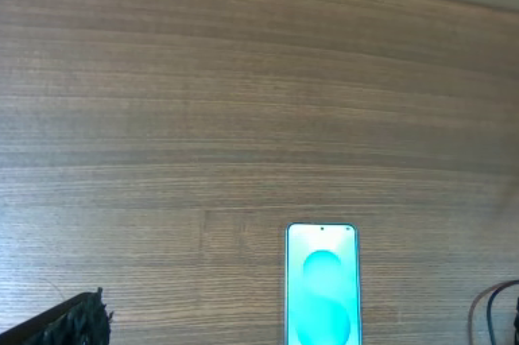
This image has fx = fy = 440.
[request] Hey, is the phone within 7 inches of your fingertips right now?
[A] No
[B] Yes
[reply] [A]
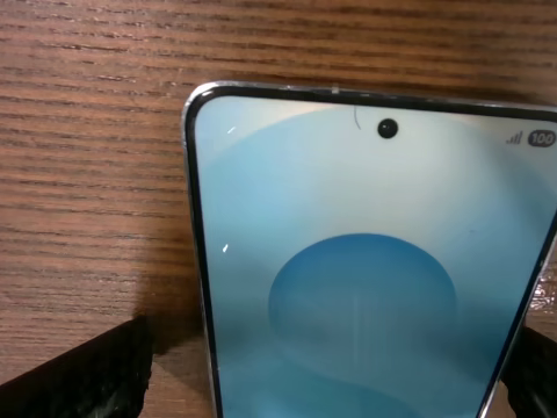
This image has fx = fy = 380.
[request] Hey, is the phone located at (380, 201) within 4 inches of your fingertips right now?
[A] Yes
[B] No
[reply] [A]
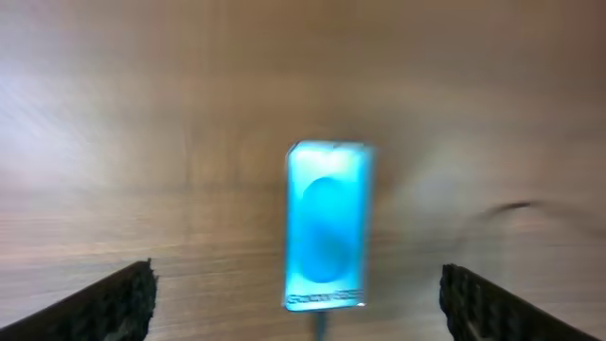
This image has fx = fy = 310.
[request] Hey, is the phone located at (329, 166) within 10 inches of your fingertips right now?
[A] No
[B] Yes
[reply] [B]
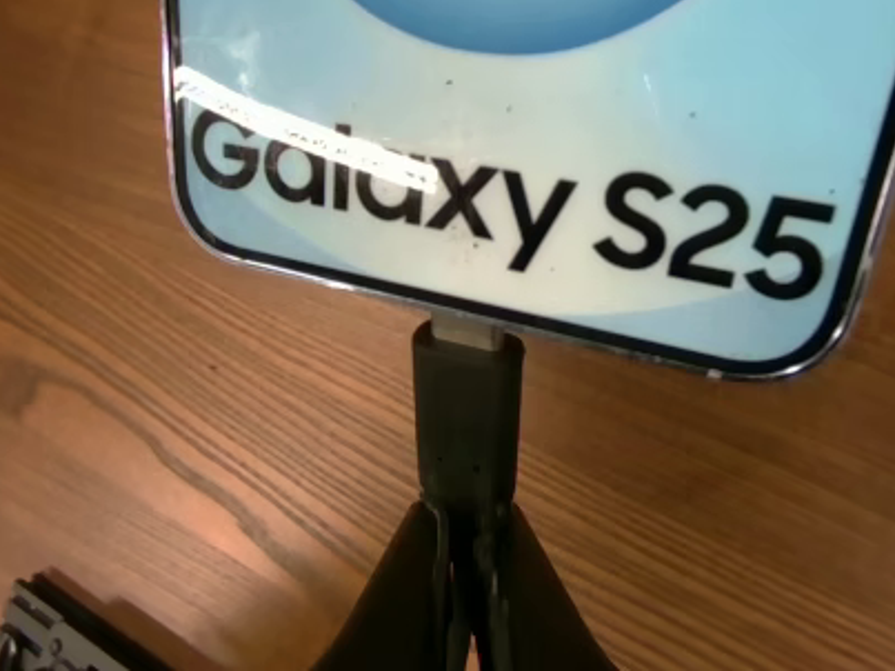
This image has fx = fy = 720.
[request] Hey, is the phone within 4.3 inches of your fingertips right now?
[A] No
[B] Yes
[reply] [B]
